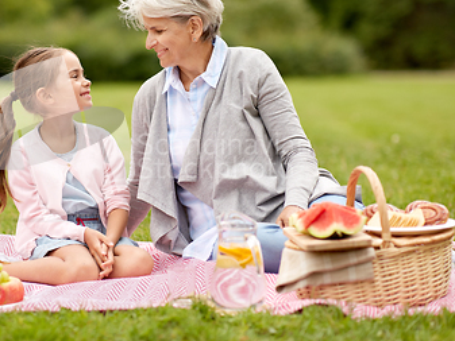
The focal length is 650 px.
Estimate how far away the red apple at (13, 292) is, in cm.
317.4
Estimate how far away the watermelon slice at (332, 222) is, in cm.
281.8
